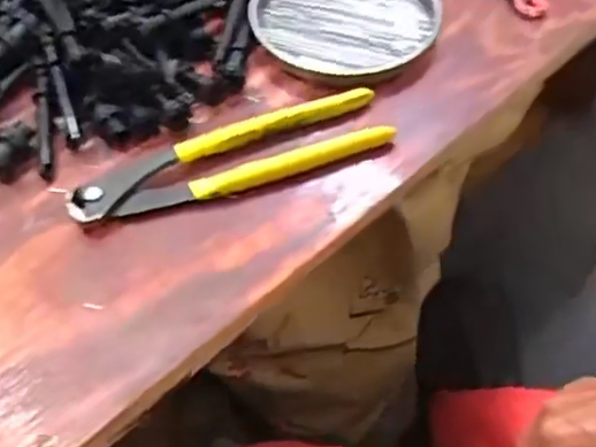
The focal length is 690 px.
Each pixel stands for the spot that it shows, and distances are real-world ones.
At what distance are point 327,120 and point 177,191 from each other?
111 millimetres

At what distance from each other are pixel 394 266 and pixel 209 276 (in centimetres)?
61.3

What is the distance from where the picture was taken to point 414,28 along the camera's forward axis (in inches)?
19.91

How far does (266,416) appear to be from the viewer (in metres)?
0.976

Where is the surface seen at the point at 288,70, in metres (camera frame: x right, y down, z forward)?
(-0.007, -0.108, 0.487)

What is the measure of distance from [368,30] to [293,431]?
0.656m

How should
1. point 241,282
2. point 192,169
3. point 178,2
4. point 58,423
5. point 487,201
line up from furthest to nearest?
point 487,201 > point 178,2 > point 192,169 > point 241,282 > point 58,423

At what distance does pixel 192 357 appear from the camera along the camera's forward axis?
37.2 cm

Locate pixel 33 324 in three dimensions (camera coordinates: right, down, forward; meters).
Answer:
(-0.145, 0.056, 0.380)

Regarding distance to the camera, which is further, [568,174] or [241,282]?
[568,174]

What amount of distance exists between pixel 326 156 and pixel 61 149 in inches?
6.82

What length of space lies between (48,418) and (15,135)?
0.608 ft

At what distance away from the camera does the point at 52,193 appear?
0.432 metres

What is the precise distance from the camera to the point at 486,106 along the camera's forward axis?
46.6 cm

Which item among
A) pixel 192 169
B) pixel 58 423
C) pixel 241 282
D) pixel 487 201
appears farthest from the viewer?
pixel 487 201

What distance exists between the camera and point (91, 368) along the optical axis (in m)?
0.369

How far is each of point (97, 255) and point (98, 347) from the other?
0.196 ft

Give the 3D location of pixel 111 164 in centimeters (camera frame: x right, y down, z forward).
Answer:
(-12.0, -3.8, 44.4)

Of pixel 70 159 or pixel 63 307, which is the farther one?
pixel 70 159

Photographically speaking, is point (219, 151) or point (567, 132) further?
point (567, 132)

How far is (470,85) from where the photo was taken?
47.5 cm

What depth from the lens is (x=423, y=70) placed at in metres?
0.478

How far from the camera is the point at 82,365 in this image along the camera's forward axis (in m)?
0.370
